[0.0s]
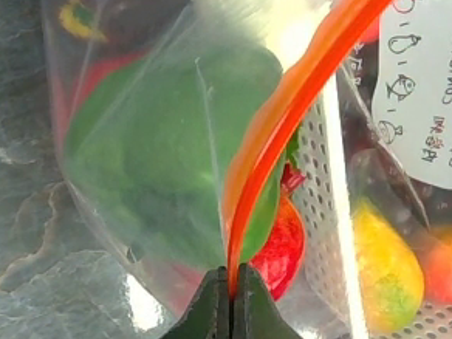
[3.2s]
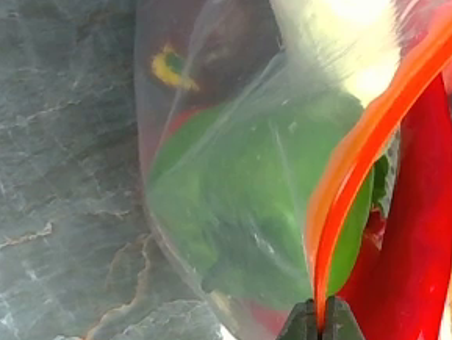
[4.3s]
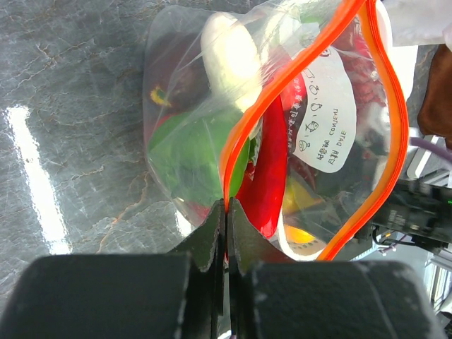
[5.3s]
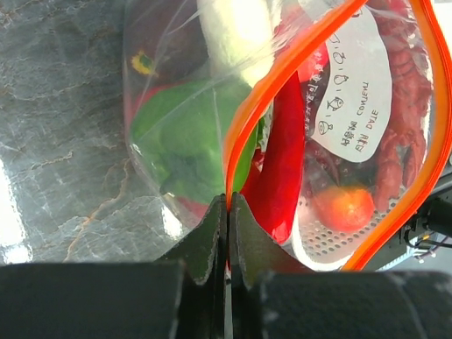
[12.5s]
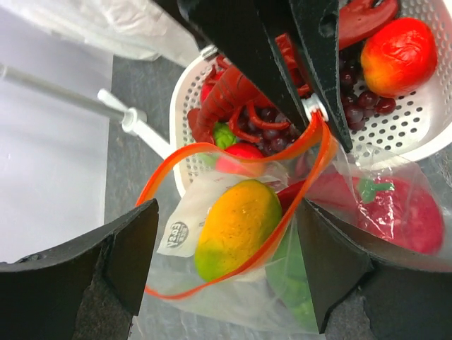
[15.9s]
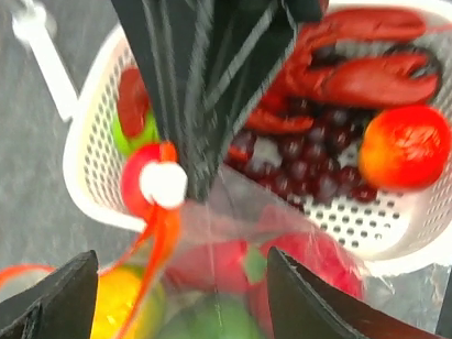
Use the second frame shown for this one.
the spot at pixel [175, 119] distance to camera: 324 mm.
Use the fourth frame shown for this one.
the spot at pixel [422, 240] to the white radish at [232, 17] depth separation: 455 mm.
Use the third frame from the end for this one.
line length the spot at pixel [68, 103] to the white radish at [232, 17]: 164 mm.
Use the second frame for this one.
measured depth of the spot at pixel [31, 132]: 326 mm.
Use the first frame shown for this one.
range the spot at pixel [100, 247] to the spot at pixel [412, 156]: 211 mm.
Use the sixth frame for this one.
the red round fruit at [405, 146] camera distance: 348 mm.
